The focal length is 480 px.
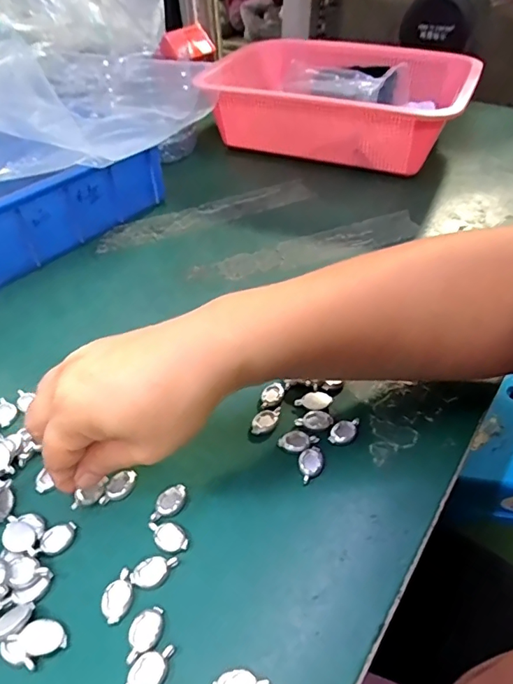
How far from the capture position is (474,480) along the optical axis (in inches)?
22.30

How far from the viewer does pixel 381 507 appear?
26.2 centimetres

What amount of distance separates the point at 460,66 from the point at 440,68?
31mm

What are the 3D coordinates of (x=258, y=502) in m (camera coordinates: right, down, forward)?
(0.001, 0.088, 0.264)

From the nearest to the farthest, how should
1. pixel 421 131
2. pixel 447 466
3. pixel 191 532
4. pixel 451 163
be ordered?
pixel 191 532 < pixel 447 466 < pixel 421 131 < pixel 451 163

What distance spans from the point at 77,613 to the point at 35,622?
1.8cm

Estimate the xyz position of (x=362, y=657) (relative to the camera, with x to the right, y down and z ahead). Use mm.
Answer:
(46, 138, 210)

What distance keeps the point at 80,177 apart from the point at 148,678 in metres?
0.371

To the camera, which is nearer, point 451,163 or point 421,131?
point 421,131

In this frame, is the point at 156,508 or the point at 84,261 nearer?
the point at 156,508

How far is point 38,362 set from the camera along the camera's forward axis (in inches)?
13.64

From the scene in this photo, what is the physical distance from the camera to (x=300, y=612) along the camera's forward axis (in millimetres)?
225

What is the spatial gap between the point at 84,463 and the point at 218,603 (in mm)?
96

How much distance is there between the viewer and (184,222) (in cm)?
47.3

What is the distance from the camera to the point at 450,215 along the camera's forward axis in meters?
0.468

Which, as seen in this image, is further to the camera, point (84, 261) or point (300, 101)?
point (300, 101)

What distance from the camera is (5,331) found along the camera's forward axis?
0.375 metres

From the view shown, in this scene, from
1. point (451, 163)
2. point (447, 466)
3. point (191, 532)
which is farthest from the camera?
point (451, 163)

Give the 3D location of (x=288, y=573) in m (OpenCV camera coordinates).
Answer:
(0.016, 0.114, 0.238)

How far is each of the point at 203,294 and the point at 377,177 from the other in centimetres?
26.5

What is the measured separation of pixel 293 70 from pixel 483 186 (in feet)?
1.003

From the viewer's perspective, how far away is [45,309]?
0.391 m

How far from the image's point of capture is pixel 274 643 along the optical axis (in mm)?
216
